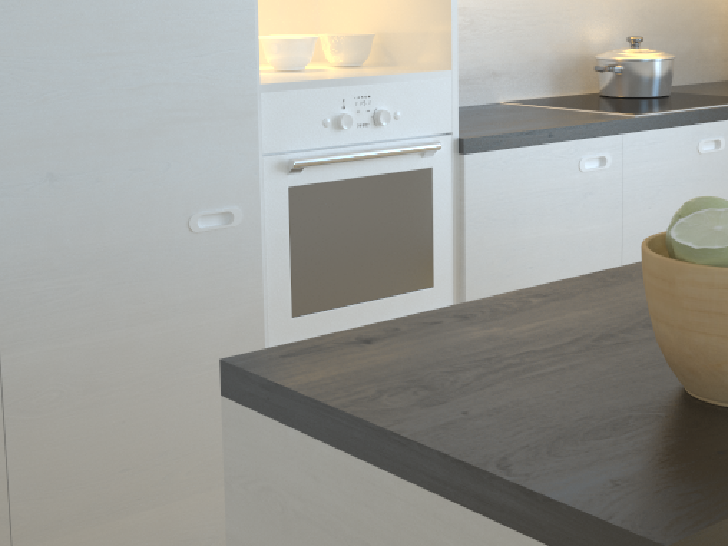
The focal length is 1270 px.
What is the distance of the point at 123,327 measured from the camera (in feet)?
8.70

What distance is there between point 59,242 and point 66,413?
35 cm

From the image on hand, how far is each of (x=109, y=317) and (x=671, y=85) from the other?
2.23m

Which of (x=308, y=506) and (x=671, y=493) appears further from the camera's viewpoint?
(x=308, y=506)

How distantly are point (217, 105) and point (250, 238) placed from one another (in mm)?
307

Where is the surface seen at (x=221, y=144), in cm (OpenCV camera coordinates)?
(-30, -28, 272)

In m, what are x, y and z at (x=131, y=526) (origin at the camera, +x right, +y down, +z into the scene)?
(-0.49, 0.53, 2.75)

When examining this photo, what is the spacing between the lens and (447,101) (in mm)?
3109

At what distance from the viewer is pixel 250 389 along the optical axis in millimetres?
1325

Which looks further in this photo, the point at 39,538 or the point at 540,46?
the point at 540,46

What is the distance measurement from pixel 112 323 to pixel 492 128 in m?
1.21

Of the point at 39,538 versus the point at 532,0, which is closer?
the point at 39,538

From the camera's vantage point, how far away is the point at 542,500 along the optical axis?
996 millimetres

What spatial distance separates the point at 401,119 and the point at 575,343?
171 cm

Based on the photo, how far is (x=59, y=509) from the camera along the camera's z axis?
2638mm

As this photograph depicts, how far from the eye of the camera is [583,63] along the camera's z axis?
13.8 ft

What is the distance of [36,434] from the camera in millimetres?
2578

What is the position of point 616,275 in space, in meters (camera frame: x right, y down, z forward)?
(0.34, 0.00, 1.69)

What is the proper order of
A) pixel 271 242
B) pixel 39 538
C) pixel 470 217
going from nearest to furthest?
pixel 39 538
pixel 271 242
pixel 470 217

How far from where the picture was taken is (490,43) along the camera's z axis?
3931mm

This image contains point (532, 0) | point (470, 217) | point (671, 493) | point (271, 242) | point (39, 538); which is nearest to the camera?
point (671, 493)

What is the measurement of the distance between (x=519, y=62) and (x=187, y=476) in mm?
1862

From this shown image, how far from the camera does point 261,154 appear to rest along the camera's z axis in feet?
9.20
